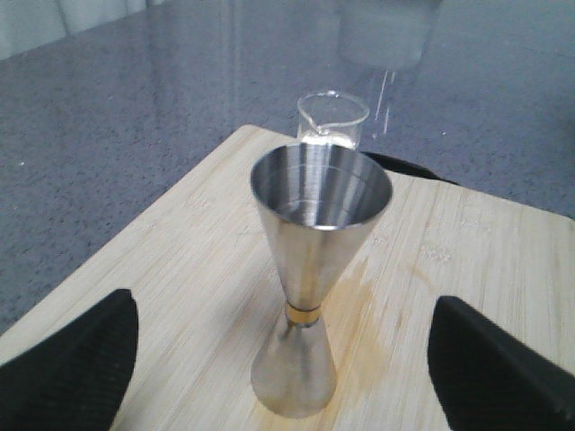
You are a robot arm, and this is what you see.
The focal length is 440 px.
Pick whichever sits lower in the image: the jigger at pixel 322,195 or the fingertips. The fingertips.
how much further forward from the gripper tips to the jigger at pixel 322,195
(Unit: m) 0.061 meters.
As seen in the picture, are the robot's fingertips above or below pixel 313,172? Below.
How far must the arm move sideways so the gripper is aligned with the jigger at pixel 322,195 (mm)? Right by 14 millimeters.
